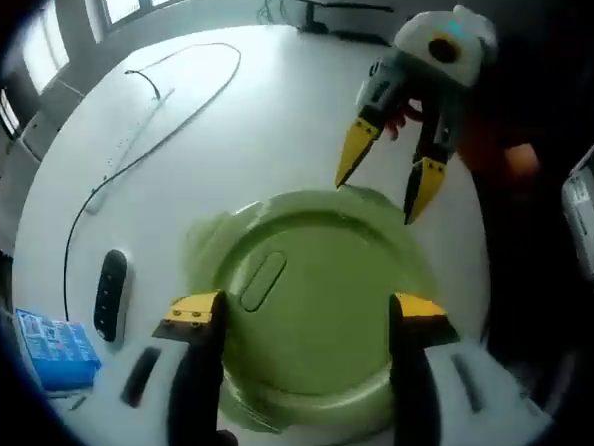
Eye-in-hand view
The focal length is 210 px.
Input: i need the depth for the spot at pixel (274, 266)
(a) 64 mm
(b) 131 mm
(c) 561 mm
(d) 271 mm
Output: b
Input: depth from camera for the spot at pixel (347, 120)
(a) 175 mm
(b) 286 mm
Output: b
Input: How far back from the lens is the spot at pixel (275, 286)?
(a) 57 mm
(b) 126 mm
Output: b
